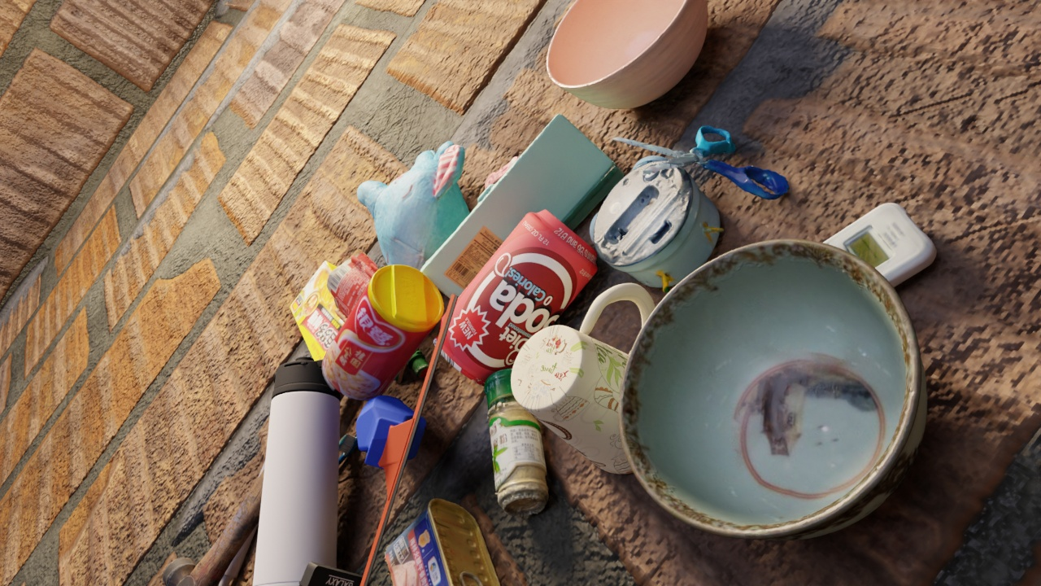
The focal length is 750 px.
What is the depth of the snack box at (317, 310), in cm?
86.6
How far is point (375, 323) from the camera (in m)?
0.714
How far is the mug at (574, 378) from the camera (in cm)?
50.3
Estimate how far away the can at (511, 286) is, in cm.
61.6
